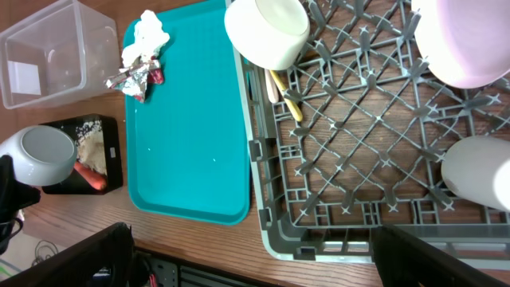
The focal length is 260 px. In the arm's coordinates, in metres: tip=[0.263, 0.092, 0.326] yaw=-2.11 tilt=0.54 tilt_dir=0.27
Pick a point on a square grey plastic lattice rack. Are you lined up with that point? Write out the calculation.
Square grey plastic lattice rack: at (346, 164)
Going straight down, the gripper lands at: (338, 152)
Error right in the picture ≈ 0.012 m
Error up in the picture ≈ -0.018 m
Picture right, in the arm's axes = (cos(yaw), sin(yaw)) = (cos(-2.11), sin(-2.11)) = (-0.513, -0.858)
Picture up, in the arm's axes = (-sin(yaw), cos(yaw)) = (0.858, -0.513)
Move = error right · picture right + error up · picture up = 0.012 · (-0.513, -0.858) + (-0.018) · (0.858, -0.513) = (-0.022, -0.001) m
Goal = tip + move = (0.263, 0.092) + (-0.022, -0.001) = (0.241, 0.091) m
Distance to move = √((-0.022)² + (-0.001)²) = 0.022 m
Lined up (within 0.02 m)? 0.022 ≥ 0.02, so no
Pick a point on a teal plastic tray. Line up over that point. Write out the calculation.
Teal plastic tray: at (188, 160)
Going straight down, the gripper lands at: (338, 152)
Error right in the picture ≈ -0.290 m
Error up in the picture ≈ -0.030 m
Picture right, in the arm's axes = (cos(yaw), sin(yaw)) = (cos(-2.11), sin(-2.11)) = (-0.513, -0.858)
Picture up, in the arm's axes = (-sin(yaw), cos(yaw)) = (0.858, -0.513)
Move = error right · picture right + error up · picture up = -0.290 · (-0.513, -0.858) + (-0.030) · (0.858, -0.513) = (0.123, 0.264) m
Goal = tip + move = (0.263, 0.092) + (0.123, 0.264) = (0.386, 0.356) m
Distance to move = √(0.123² + 0.264²) = 0.291 m
Lined up already (within 0.02 m)? 0.291 ≥ 0.02, so no
